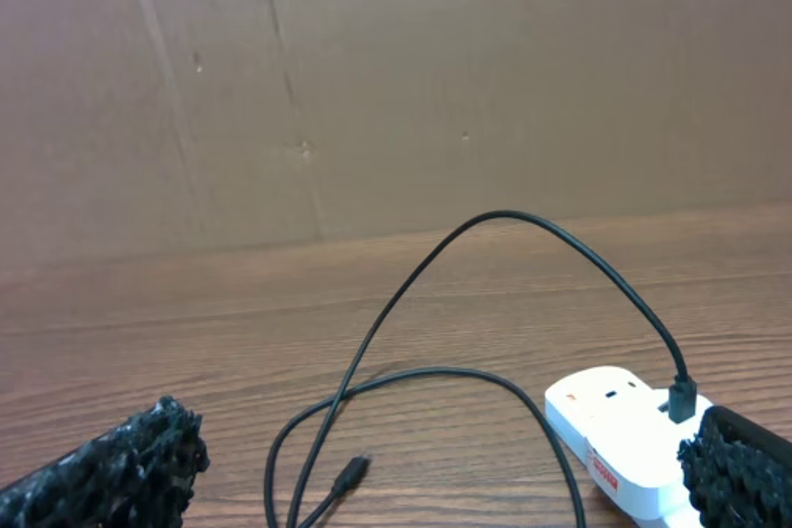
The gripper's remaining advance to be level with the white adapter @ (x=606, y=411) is 149 mm.
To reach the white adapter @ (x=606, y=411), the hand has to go right.
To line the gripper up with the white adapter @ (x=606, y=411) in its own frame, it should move 87 mm to the right and 133 mm down.
